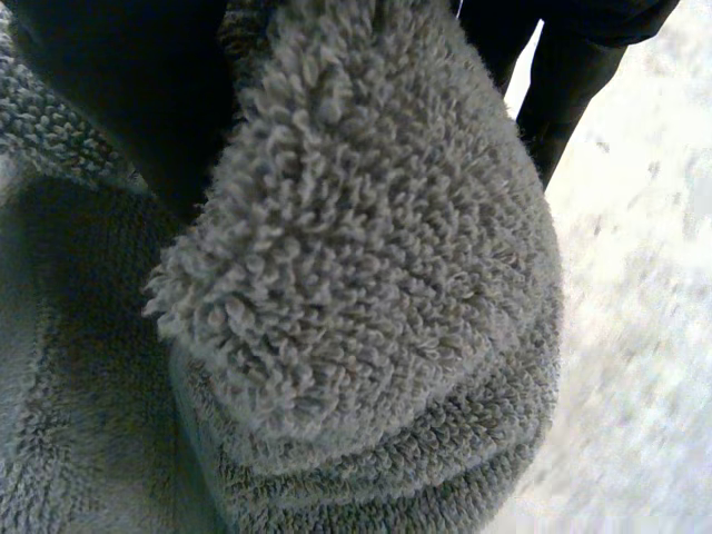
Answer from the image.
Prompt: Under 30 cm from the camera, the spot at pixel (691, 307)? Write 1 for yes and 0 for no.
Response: 0

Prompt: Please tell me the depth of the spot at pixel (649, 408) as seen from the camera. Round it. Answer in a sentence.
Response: The camera sees the spot at pixel (649, 408) at a depth of 46 cm.

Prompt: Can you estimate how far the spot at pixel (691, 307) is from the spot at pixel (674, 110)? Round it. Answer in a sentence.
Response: The Euclidean distance from the spot at pixel (674, 110) to the spot at pixel (691, 307) measures 29 cm.

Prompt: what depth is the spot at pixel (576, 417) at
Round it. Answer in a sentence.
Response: The range from the camera to the spot at pixel (576, 417) is 46 cm.

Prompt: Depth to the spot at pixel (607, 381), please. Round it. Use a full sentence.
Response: The camera's distance to the spot at pixel (607, 381) comes out to 48 cm.

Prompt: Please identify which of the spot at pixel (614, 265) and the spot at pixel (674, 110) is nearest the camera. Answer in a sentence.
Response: Weighing the spot at pixel (614, 265) against the spot at pixel (674, 110) for camera distance, the nearer is the spot at pixel (614, 265).

